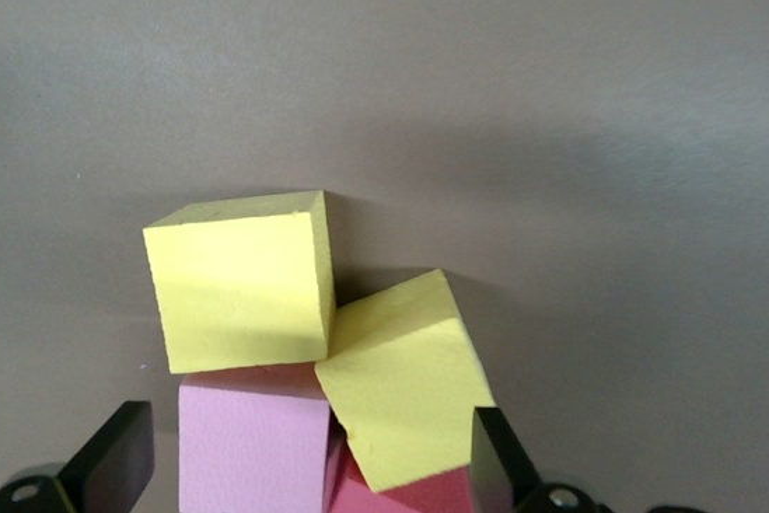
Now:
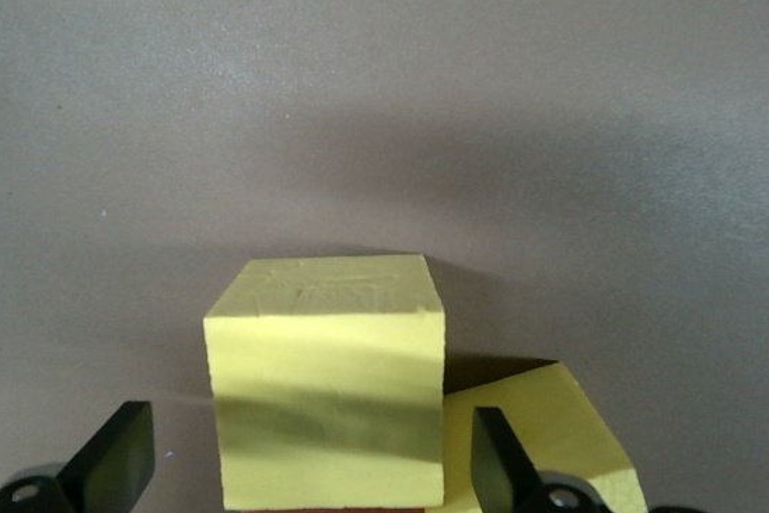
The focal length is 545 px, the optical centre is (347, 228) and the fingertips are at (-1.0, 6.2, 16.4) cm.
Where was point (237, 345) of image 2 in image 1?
[167, 246]
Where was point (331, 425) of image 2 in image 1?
[239, 303]
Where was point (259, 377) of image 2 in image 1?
[185, 269]
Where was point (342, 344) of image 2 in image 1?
[241, 240]
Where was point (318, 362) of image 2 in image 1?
[225, 255]
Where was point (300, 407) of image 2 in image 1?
[216, 290]
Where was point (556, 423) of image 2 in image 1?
[419, 303]
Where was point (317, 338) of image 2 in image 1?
[223, 237]
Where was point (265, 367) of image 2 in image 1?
[188, 261]
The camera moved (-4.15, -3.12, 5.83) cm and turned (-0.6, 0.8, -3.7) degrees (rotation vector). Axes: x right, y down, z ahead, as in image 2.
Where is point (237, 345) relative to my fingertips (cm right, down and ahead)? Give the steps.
In image 1: (167, 246)
Lens distortion: small
Without the rotation = (167, 246) rotated by (0.6, -0.8, 3.7) degrees = (158, 228)
Parallax in y = 228 - 345 = -117 px
Pixels from centre = 228 - 228 = 0 px
Depth = (focal length * move down - pixels from centre * move ahead) / parallax = (545 * (-3.12) - 0 * 5.83) / (-117) = (-1700.4 - 0) / (-117) = -1700.4 / (-117) = 14.5 cm
Right of the camera = (x - centre x) * depth / focal length = (237 - 347) * 14.5 / 545 = -2.9 cm
Down from the camera = (y - centre y) * depth / focal length = (345 - 228) * 14.5 / 545 = 3.1 cm
Offset = (right, down, depth) - fingertips = (-2.9, 3.1, 14.5) - (-1.0, 6.2, 16.4) = (-1.9, -3.1, -1.9) cm
Between the fingers? no
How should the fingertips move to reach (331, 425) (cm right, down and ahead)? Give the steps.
In image 1: (239, 303)
Lens distortion: small
Without the rotation = (239, 303) rotated by (0.6, -0.8, 3.7) degrees = (227, 290)
Parallax in y = 290 - 425 = -135 px
Pixels from centre = 290 - 228 = 62 px
Depth = (focal length * move down - pixels from centre * move ahead) / parallax = (545 * (-3.12) - 62 * 5.83) / (-135) = (-1700.4 - 361.46) / (-135) = -2061.86 / (-135) = 15.3 cm
Right of the camera = (x - centre x) * depth / focal length = (331 - 347) * 15.3 / 545 = -0.4 cm
Down from the camera = (y - centre y) * depth / focal length = (425 - 228) * 15.3 / 545 = 5.5 cm
Offset = (right, down, depth) - fingertips = (-0.4, 5.5, 15.3) - (-1.0, 6.2, 16.4) = (0.6, -0.7, -1.1) cm
Between the fingers? yes
